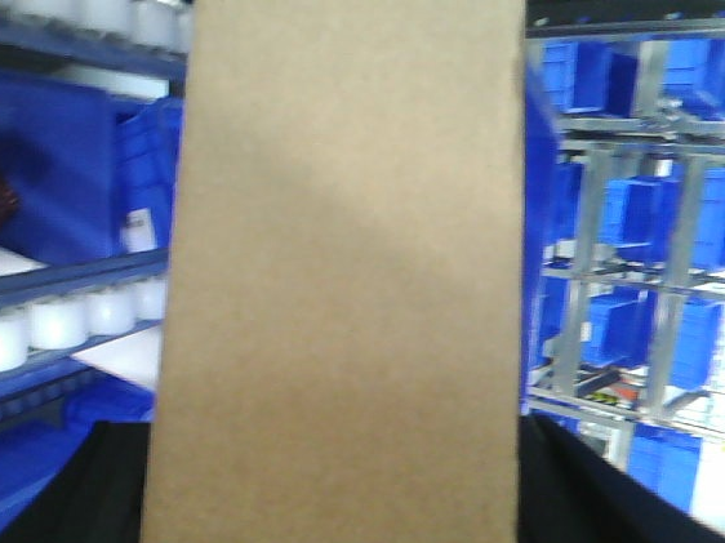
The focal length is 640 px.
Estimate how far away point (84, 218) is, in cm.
88.1
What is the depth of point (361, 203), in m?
0.091
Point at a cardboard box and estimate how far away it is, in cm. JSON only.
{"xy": [338, 311], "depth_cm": 9.0}
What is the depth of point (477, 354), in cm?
8.9
